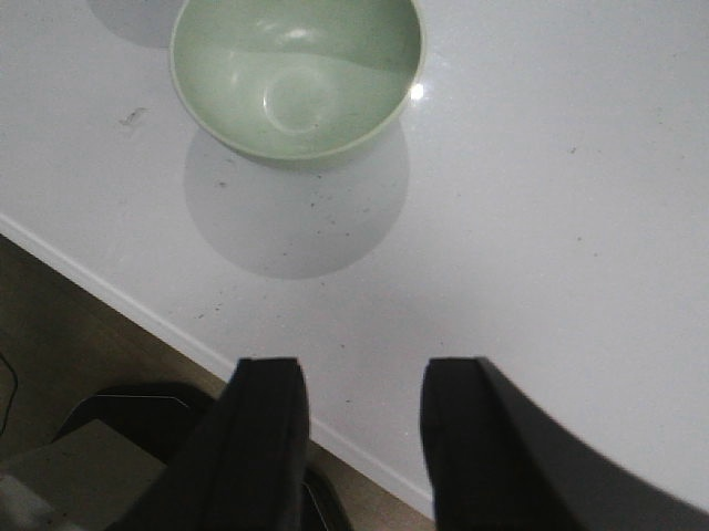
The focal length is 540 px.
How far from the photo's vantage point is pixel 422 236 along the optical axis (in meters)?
0.317

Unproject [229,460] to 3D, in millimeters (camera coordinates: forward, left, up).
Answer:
(82, 18, -31)

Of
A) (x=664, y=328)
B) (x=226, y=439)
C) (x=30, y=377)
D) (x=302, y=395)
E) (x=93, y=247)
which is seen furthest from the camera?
(x=30, y=377)

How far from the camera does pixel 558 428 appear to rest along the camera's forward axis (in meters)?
0.084

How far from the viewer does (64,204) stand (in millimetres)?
328

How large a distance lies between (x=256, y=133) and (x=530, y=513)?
0.294 meters

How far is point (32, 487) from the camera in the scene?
0.664 metres

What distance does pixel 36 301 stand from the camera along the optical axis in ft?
3.453

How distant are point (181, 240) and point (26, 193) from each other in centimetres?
10.1

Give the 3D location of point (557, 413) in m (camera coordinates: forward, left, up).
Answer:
(0.289, -0.109, -0.084)

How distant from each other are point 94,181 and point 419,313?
20.9 cm

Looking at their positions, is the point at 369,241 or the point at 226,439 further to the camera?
the point at 369,241

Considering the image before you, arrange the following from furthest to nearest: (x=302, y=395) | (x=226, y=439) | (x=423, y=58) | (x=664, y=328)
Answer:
(x=664, y=328) → (x=423, y=58) → (x=302, y=395) → (x=226, y=439)

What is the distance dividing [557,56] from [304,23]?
0.531 ft

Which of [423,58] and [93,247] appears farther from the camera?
[93,247]

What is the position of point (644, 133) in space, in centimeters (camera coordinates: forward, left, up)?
(33.2, -17.7, 7.2)

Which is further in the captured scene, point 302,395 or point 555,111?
point 555,111

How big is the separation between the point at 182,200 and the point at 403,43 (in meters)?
0.156

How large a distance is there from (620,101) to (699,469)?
212 millimetres

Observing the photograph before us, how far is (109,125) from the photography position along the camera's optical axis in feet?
1.121

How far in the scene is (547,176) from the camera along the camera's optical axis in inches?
12.82

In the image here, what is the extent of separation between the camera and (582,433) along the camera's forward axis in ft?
0.937

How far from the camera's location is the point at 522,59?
0.348 meters
